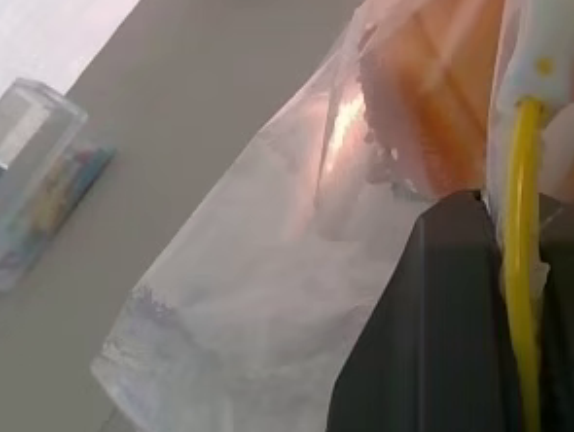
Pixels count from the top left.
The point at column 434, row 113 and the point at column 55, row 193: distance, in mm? 354
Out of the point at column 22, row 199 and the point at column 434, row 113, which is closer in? point at column 434, row 113
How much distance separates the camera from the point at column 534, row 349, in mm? 67
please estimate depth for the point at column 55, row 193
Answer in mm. 476
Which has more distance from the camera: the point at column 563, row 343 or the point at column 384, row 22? point at column 384, row 22
